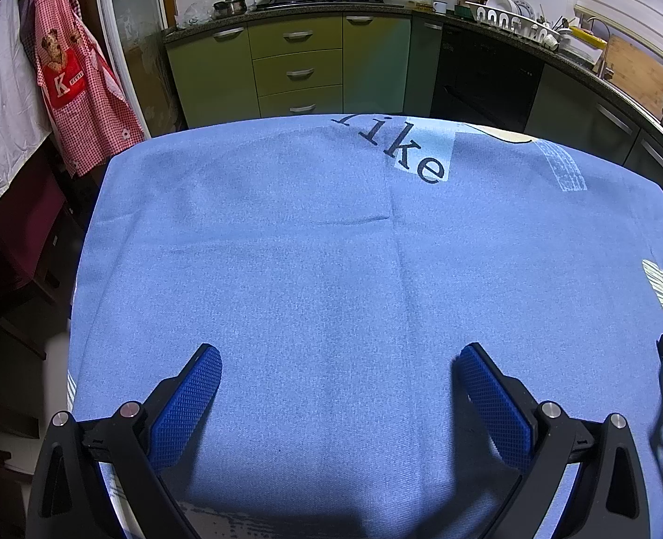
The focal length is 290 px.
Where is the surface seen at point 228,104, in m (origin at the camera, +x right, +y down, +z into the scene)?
(-0.527, -0.840, 1.230)

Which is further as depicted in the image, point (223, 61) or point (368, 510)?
point (223, 61)

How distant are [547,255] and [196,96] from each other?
60.42 inches

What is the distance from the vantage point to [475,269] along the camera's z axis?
0.446 feet

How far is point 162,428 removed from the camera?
6.1 cm

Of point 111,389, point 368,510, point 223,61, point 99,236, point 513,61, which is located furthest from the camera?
point 223,61

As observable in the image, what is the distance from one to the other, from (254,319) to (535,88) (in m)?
1.119

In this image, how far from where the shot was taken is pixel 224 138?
0.620 feet

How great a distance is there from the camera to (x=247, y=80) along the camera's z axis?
1.159 metres

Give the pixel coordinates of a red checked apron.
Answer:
(73,87)

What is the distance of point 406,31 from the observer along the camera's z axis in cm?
110.3

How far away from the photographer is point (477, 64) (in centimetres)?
85.8

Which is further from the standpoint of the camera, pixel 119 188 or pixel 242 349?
pixel 119 188

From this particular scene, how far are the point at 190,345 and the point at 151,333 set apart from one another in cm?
2.5

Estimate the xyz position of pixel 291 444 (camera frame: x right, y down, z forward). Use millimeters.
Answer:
(-15, 66, 94)

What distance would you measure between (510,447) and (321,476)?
67 mm

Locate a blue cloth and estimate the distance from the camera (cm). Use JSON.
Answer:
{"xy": [320, 251], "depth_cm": 14.5}

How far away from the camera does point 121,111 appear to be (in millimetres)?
604

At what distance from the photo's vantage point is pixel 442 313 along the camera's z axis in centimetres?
12.3
